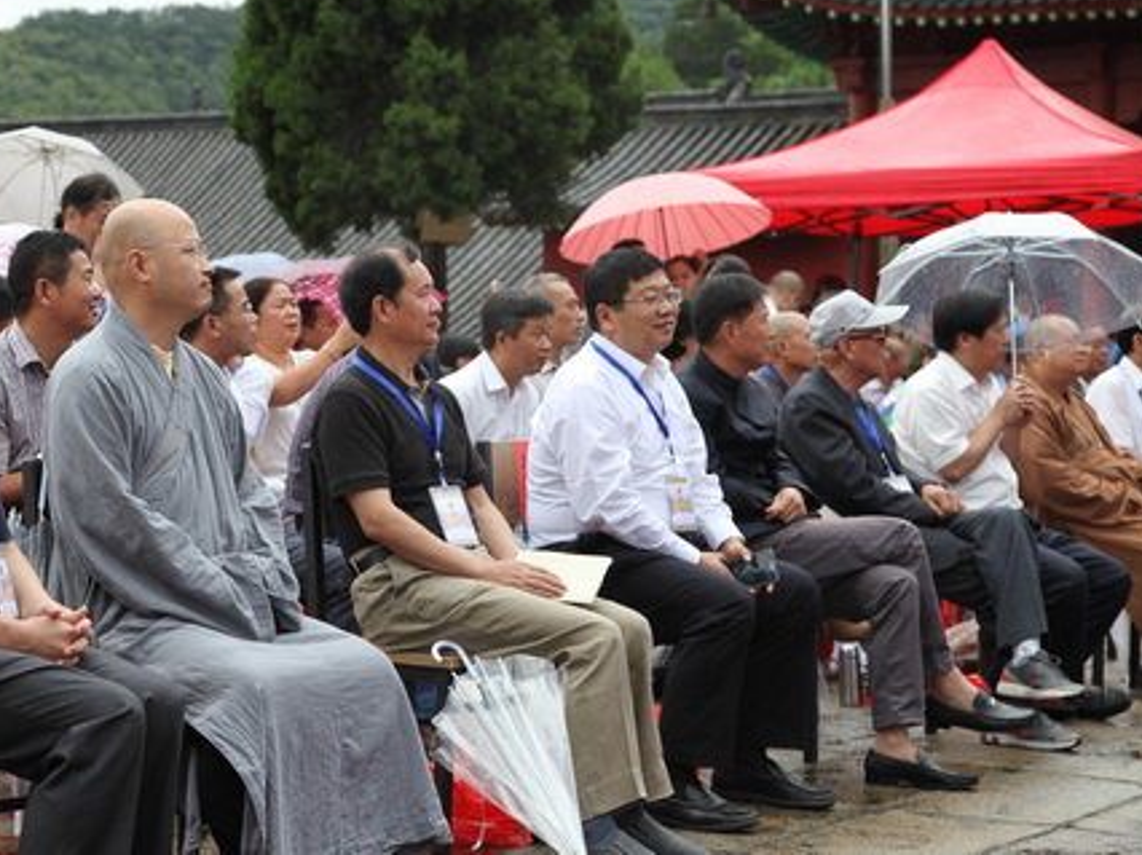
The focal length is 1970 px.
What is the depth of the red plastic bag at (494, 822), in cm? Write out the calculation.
Endpoints: (452, 837), (532, 837)
Physical size ≈ 23.0 cm
Size in pixels = 532 - 452 = 80 px
Distance = focal length * physical size / size in pixels = 1970 * 23.0 / 80 = 566.4 cm
